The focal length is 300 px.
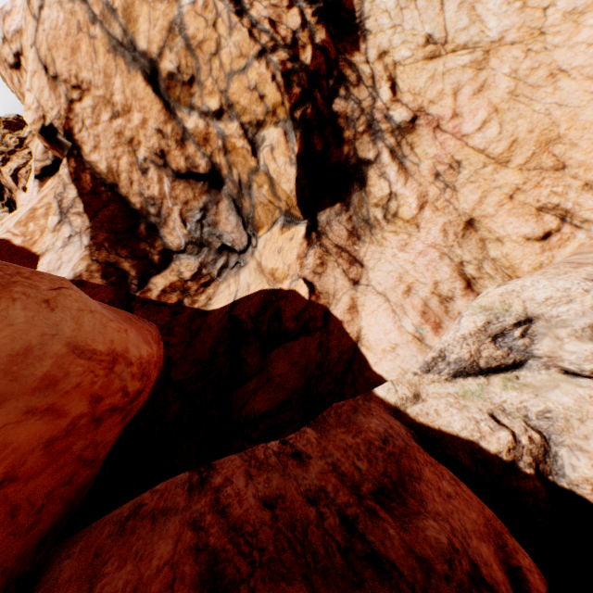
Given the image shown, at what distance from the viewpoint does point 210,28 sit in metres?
10.6

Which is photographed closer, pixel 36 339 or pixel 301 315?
pixel 36 339

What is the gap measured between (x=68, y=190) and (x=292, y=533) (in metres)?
16.1

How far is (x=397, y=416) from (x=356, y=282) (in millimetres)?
5177

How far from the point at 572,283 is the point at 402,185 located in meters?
6.54

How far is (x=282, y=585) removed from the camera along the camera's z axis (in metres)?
3.46

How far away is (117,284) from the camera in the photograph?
12.4 meters

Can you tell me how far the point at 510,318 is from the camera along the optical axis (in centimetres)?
649

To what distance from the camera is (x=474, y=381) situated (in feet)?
22.5

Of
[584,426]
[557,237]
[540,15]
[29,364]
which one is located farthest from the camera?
[540,15]

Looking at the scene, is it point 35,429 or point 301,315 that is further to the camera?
point 301,315

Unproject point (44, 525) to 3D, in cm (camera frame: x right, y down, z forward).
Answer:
(-394, 357, 462)

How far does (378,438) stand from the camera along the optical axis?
5043mm

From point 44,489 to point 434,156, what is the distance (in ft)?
44.1

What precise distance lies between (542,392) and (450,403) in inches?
71.6

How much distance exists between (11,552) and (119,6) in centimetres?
1646

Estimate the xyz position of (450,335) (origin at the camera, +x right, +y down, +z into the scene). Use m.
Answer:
(3.62, 0.92, 6.95)

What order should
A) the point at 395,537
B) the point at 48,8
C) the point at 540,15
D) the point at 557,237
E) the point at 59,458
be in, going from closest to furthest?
1. the point at 395,537
2. the point at 59,458
3. the point at 557,237
4. the point at 540,15
5. the point at 48,8

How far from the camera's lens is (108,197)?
46.6 feet

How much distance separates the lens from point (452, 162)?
34.3 ft

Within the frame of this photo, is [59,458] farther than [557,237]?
No

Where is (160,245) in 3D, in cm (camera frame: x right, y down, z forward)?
(-667, -253, 1456)

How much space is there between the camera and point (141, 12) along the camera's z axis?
36.3ft
